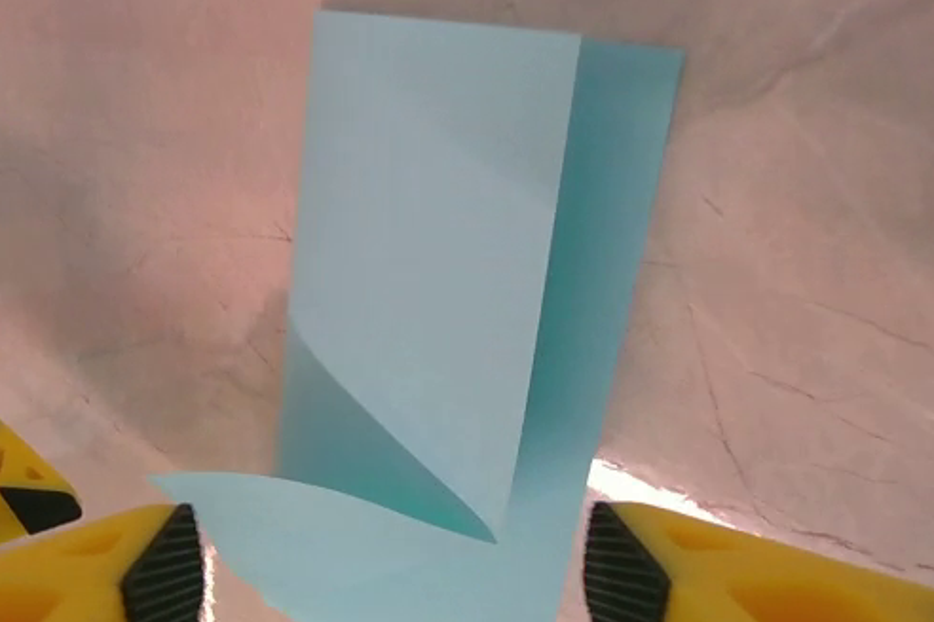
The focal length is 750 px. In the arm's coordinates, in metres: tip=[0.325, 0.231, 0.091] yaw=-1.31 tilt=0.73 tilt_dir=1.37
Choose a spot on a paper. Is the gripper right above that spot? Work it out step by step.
Paper: pixel (479, 173)
Where the gripper would land: (635, 376)
Gap right in the image ≈ -0.037 m
Gap up in the image ≈ 0.042 m
Image right, in the arm's axes = (cos(yaw), sin(yaw)) = (cos(-1.31), sin(-1.31)) = (0.258, -0.966)
Image up, in the arm's axes = (-sin(yaw), cos(yaw)) = (0.966, 0.258)
Move = gap right · image right + gap up · image up = -0.037 · (0.258, -0.966) + 0.042 · (0.966, 0.258) = (0.031, 0.047) m
New position = tip + move = (0.325, 0.231) + (0.031, 0.047) = (0.356, 0.278) m
Distance to move = √(0.031² + 0.047²) = 0.056 m
Lined up (within 0.02 m)? 0.056 ≥ 0.02, so no
